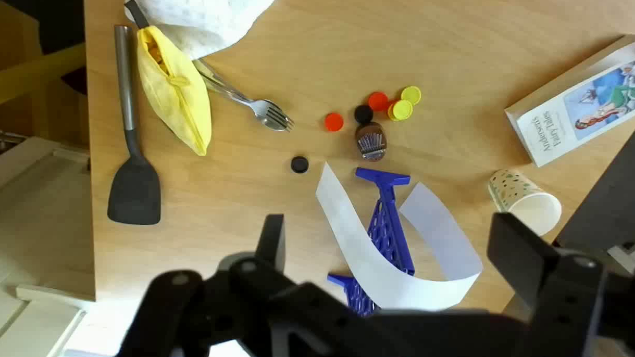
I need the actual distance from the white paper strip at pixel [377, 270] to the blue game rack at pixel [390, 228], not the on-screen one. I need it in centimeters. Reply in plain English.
Best guess: 9.5cm.
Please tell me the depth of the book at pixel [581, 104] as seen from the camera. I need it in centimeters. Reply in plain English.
60.6cm from the camera.
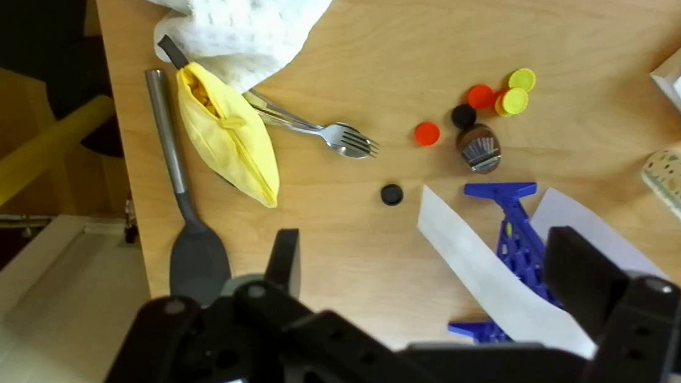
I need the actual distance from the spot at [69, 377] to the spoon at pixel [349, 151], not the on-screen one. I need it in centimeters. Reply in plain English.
Best guess: 87.4cm.
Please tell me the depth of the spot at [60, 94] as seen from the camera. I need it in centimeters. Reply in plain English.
128.6cm from the camera.
